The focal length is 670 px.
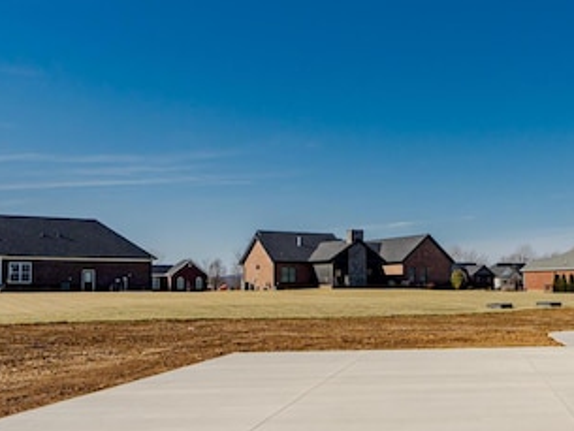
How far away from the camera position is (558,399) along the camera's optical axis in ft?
24.5

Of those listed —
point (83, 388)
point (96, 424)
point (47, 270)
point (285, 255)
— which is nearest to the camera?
point (96, 424)

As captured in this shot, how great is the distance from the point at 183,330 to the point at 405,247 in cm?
4975

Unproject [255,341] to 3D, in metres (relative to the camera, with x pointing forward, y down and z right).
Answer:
(19.44, 3.65, -0.86)

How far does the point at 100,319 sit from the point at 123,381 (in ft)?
59.4

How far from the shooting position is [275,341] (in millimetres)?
19304

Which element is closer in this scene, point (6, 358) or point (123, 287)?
point (6, 358)

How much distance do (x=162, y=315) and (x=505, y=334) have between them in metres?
16.6

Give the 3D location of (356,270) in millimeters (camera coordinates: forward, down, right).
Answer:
(68566, 5714, 7315)

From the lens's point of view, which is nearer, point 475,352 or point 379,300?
point 475,352

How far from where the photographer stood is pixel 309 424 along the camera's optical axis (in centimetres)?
687

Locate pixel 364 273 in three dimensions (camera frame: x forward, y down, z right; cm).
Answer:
(6909, 616, 816)

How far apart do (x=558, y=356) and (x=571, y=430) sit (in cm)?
620

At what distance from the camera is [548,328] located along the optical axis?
20577 mm

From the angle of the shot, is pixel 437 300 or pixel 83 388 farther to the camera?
pixel 437 300

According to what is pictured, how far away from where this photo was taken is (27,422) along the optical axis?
7.80 m

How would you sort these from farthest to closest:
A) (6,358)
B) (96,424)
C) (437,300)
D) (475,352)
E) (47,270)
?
(47,270)
(437,300)
(6,358)
(475,352)
(96,424)

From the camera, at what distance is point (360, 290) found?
196 ft

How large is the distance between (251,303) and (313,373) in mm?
28483

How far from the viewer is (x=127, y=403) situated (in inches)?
346

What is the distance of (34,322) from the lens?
27.3 m

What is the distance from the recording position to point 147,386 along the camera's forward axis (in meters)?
10.2

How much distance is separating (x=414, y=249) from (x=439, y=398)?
63.1 m
